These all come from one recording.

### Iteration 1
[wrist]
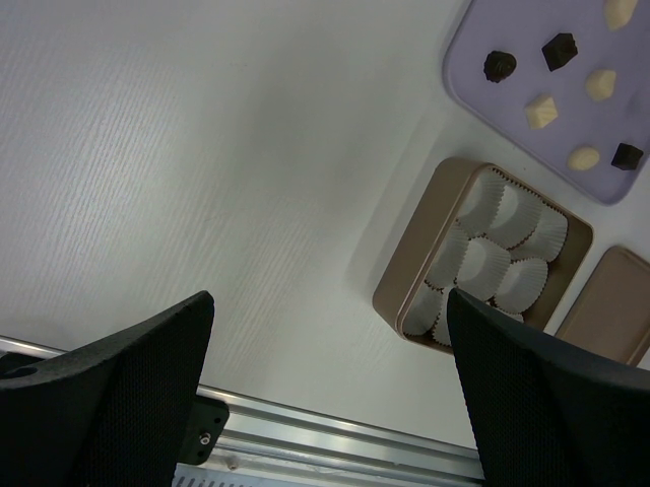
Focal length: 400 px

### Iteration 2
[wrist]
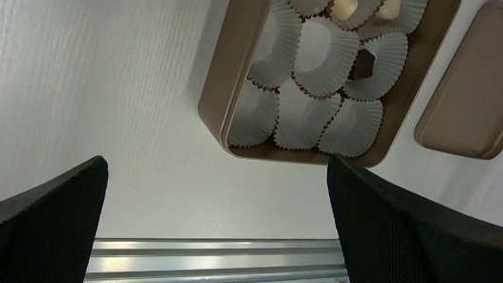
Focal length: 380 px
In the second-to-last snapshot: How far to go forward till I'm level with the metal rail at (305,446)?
0.030 m
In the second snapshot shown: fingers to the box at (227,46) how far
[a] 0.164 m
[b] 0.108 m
[a] 0.164 m
